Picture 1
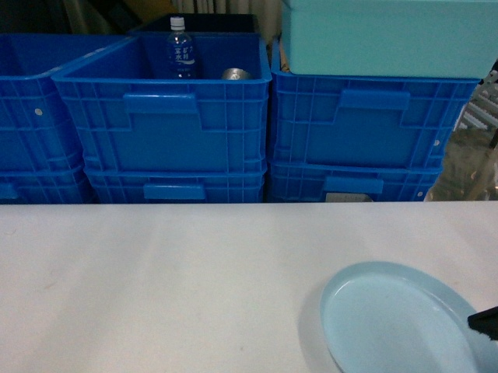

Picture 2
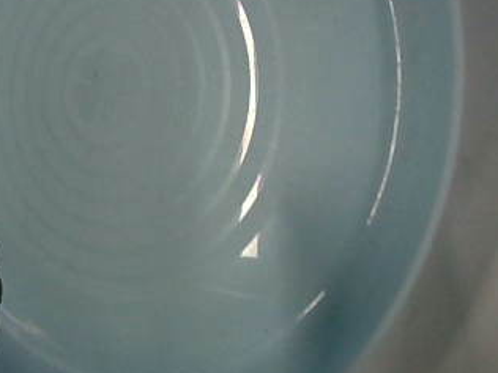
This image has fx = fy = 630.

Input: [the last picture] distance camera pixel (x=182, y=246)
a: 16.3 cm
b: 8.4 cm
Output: a: 16.3 cm
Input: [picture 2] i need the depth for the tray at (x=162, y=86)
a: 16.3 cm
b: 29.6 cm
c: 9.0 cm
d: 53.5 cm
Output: a: 16.3 cm
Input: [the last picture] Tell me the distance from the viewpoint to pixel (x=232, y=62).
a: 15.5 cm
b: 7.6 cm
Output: a: 15.5 cm
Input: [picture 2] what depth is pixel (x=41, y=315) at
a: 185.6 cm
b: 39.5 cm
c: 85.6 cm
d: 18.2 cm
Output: d: 18.2 cm
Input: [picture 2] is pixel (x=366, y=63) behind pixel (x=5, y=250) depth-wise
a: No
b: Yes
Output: a: No
